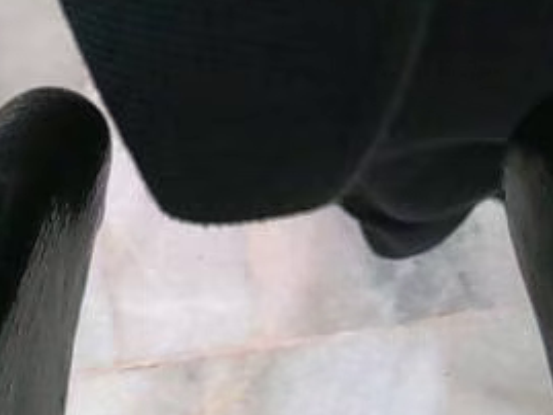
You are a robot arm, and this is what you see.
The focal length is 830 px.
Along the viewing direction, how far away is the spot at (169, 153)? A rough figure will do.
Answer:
9 centimeters
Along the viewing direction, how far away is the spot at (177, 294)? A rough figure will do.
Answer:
79 centimeters
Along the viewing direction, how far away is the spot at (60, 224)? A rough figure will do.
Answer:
8 centimeters
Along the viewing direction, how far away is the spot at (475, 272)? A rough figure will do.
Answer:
71 centimeters
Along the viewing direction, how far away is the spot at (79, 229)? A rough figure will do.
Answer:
8 centimeters
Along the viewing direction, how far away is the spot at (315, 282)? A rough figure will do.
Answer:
75 centimeters
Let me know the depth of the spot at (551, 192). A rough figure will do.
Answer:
9 centimeters
